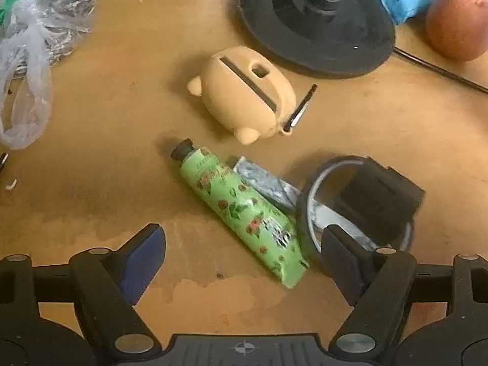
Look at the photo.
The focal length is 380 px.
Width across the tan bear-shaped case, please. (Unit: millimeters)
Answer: Maybe 71 millimeters.
